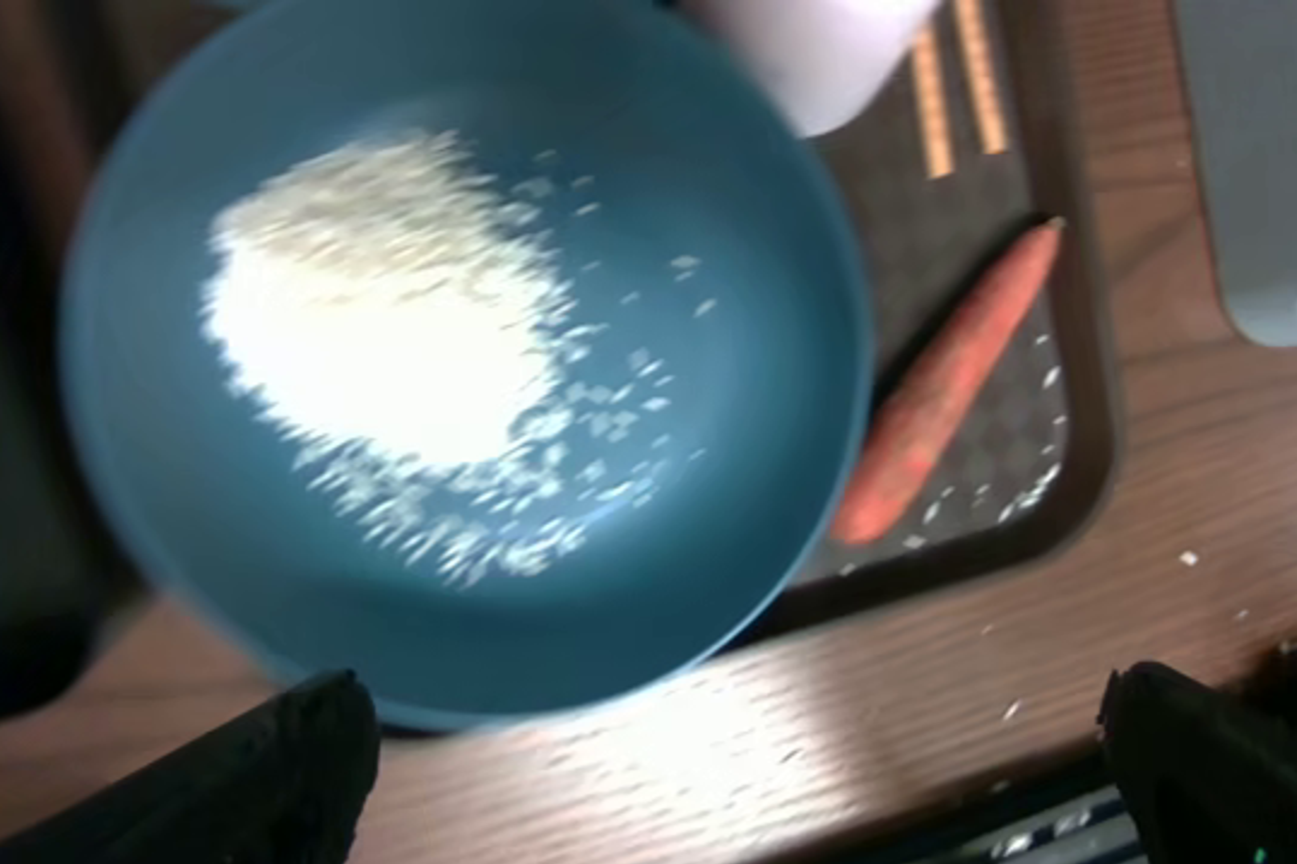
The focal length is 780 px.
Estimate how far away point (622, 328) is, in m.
0.256
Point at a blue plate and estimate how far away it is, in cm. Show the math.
Pixel: (176, 578)
Edge pixels: (63, 365), (872, 365)
Size in the image = 872 - 63 = 809 px
Actual size ≈ 20.3 cm
Depth = focal length · actual size / size in the image = 780 · 20.3 / 809 = 19.6 cm
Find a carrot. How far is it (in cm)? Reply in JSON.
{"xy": [946, 374], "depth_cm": 25.7}
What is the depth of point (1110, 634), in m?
0.308
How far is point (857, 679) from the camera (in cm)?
28.9
